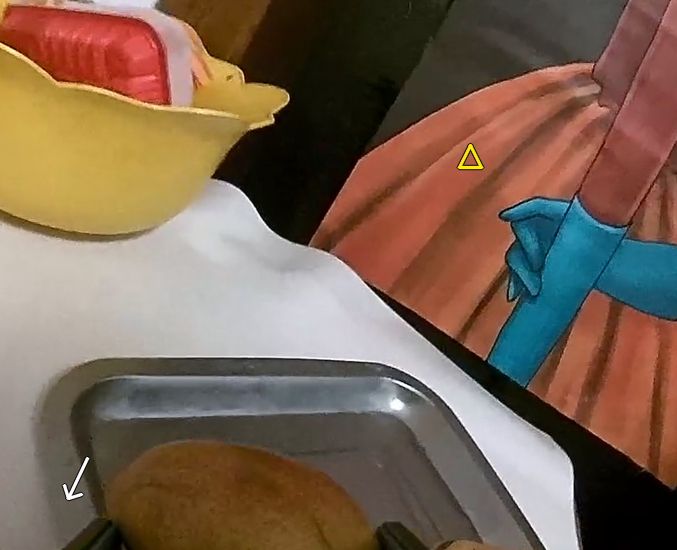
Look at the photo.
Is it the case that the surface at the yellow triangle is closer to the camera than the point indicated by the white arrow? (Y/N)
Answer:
N.
